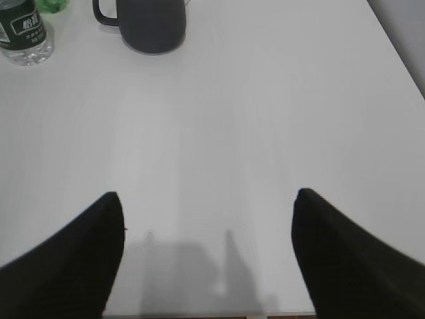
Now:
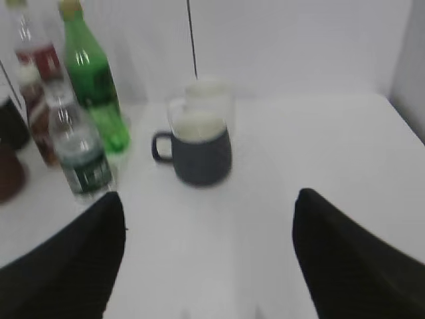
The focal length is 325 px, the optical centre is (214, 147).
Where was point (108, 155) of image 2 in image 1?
[42, 12]
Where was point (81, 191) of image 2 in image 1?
[9, 46]
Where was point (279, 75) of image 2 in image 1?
out of view
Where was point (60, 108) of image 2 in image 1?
out of view
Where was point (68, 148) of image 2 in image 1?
out of view
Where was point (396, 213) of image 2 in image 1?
[347, 86]
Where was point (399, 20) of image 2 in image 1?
out of view
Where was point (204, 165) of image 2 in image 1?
[154, 25]
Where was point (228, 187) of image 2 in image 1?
[182, 54]
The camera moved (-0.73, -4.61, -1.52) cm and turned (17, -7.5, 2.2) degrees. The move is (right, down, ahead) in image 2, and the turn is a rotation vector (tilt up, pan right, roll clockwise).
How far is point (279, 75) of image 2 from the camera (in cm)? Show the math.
In image 1: out of view, so can't triangulate
Estimated depth ~ 64.9 cm
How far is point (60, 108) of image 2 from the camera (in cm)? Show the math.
In image 1: out of view, so can't triangulate
Estimated depth ~ 38.5 cm
